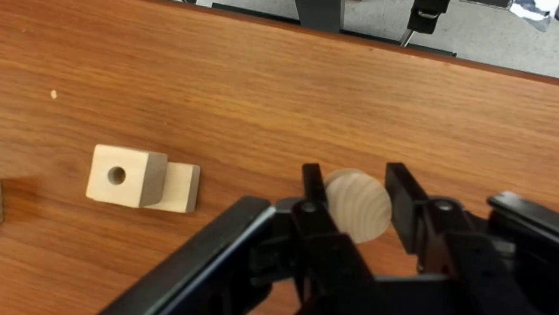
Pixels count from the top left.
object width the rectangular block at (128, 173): 42 millimeters
